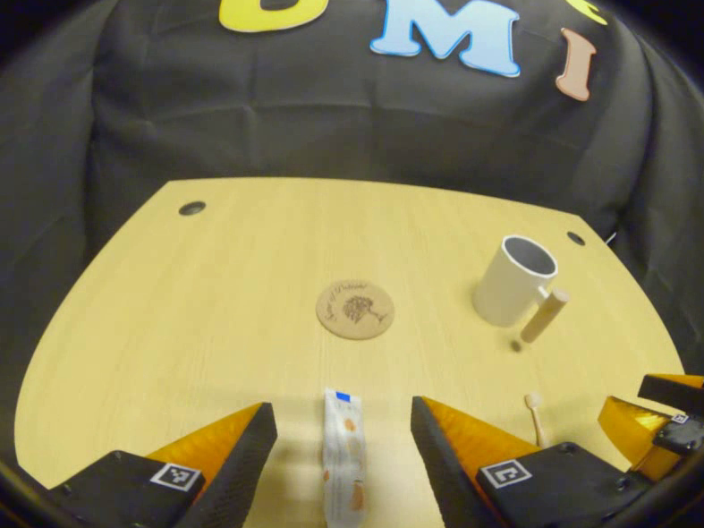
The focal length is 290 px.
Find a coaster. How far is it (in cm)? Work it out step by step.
Position in the image: (353, 305)
Edges: (316, 310), (394, 310)
Span in pixels = 394 - 316 = 78 px
Real span: about 9.5 cm
Distance = focal length * real span / span in pixels = 290 * 9.5 / 78 = 35.3 cm
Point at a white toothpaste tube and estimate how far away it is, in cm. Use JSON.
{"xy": [345, 464], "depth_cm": 18.9}
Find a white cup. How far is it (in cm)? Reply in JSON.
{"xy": [520, 274], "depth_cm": 27.9}
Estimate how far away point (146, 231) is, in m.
0.441
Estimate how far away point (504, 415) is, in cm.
23.9
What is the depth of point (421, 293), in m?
0.375
